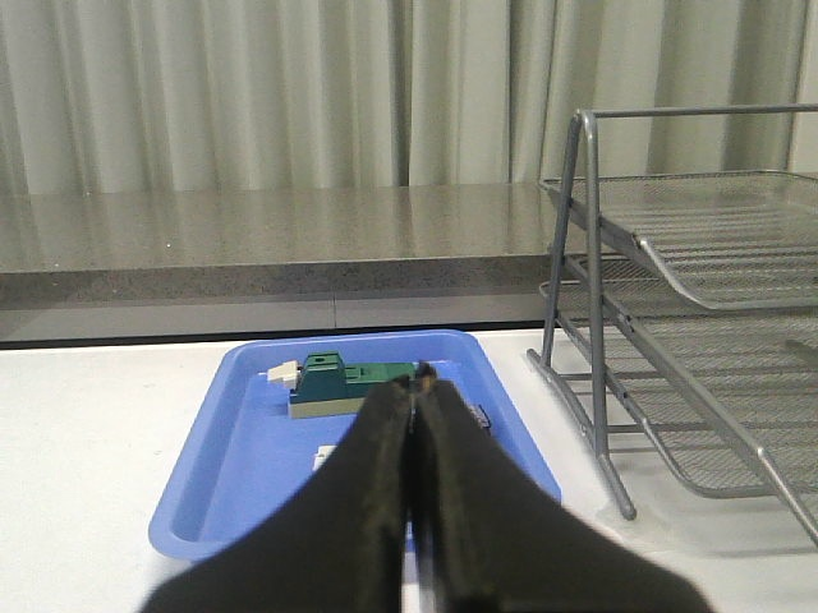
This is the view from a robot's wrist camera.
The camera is 28.8 centimeters above the work surface.
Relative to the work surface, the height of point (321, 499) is 23.9 centimeters.
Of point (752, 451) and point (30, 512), point (30, 512) is lower.
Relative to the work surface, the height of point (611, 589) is 24.2 centimeters.
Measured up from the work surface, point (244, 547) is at 24.1 centimeters.
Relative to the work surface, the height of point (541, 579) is 24.2 centimeters.
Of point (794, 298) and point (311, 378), point (311, 378) is lower.
